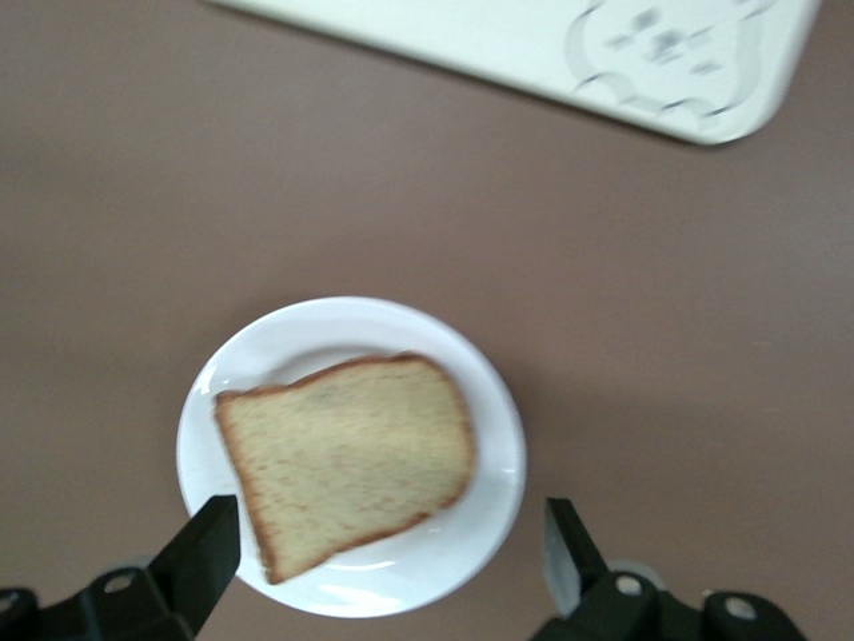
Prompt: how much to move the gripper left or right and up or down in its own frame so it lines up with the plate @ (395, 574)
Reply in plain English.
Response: Go 0.012 m left and 0.141 m down.

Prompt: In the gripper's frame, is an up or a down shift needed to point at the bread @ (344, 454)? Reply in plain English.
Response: Go down.

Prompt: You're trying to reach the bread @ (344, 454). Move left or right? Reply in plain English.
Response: Easy: left.

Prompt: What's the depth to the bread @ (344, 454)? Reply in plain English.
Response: Around 0.312 m.

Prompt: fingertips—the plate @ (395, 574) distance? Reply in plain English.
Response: 0.232 m, roughly.

